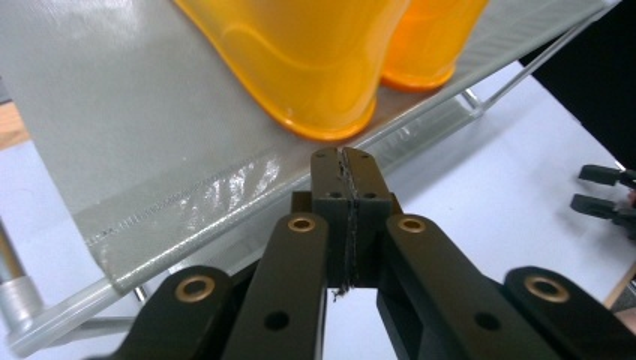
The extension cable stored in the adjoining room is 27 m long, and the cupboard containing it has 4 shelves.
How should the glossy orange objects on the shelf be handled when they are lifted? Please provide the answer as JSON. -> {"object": "glossy orange objects", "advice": ["grip firmly but gently, as the smooth surface may be slippery", "lift one at a time", "avoid pushing them over the edge of the shelf"]}
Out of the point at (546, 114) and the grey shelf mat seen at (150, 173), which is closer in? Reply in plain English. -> The grey shelf mat seen at (150, 173) is closer to the camera.
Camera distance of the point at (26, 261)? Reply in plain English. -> That's 289 millimeters.
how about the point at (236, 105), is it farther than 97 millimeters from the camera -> Yes
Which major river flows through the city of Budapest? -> The Danube
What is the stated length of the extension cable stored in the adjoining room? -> The extension cable is stated to be 27 m long.
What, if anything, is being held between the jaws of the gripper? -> Nothing
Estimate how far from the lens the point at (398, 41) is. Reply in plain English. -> I'd estimate 176 millimeters.
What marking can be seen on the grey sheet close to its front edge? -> A thin seam line runs along the grey sheet near its front edge.
